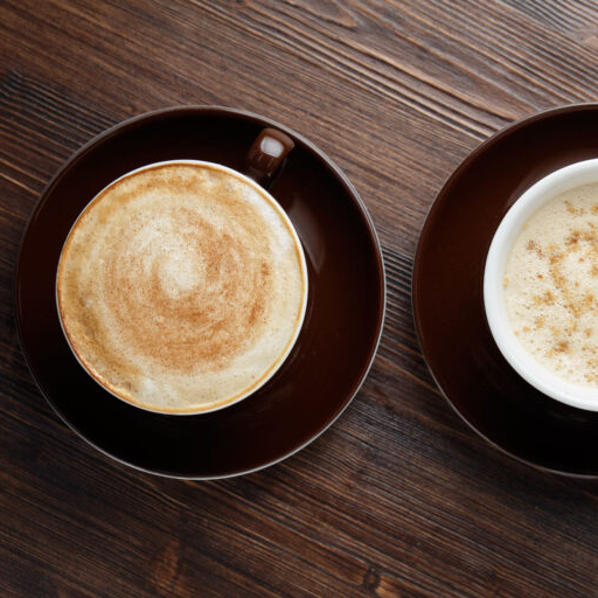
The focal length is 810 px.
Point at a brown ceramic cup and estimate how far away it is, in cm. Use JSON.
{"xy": [171, 308], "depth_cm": 30.6}
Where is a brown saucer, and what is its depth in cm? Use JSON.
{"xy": [475, 342], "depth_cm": 33.1}
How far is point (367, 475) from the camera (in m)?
0.358
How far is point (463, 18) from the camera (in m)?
0.349
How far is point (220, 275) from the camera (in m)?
0.306
